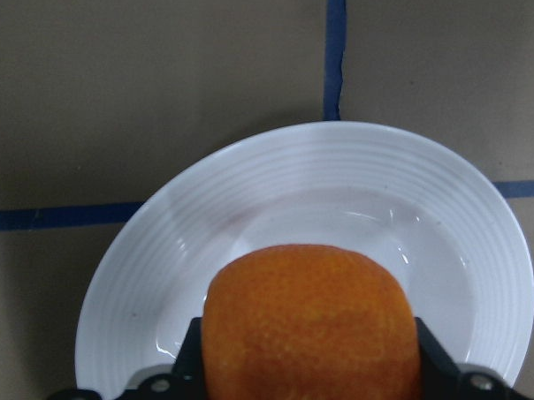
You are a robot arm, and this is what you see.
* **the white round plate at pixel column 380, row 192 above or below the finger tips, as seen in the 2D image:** above
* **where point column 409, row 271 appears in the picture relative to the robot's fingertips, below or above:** above
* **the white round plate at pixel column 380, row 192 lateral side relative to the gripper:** right
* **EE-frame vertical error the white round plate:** up by 5.3 cm
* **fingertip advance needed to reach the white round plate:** 3.4 cm
